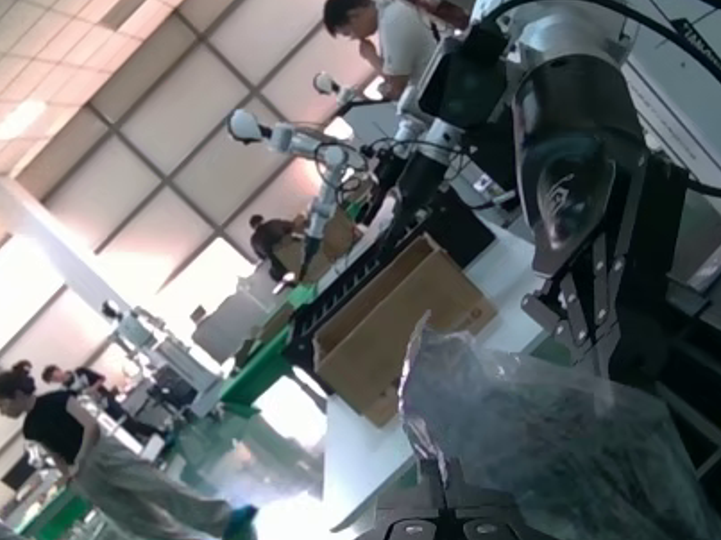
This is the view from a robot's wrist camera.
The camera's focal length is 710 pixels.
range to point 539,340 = 1055 mm.
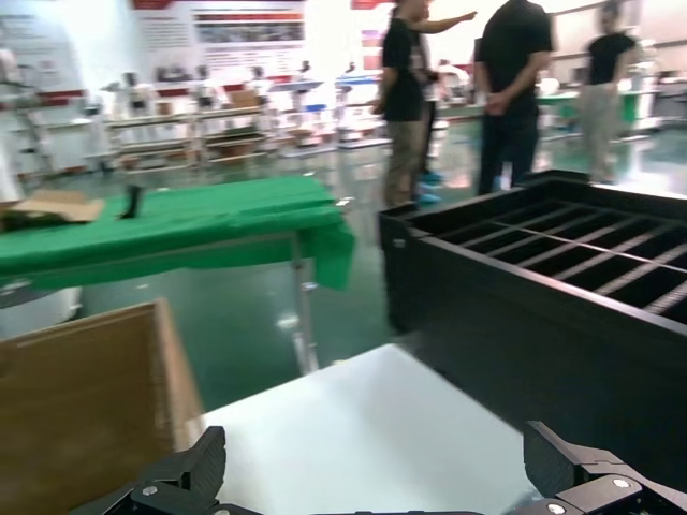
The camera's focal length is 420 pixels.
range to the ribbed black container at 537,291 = 319 mm.
